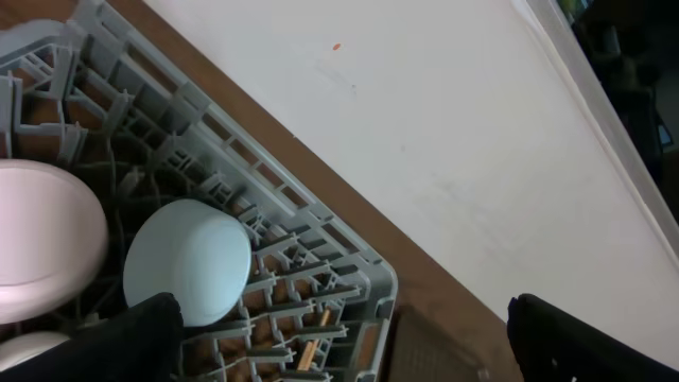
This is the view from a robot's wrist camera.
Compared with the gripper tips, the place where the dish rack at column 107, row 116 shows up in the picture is higher.
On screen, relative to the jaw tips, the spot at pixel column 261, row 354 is lower.
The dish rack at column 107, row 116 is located 359 mm from the end effector's fingertips.
